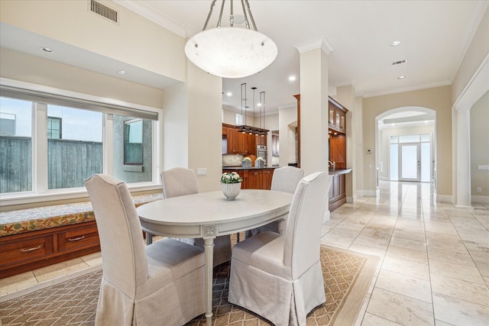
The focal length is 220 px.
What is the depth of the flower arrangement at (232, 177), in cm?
213.1
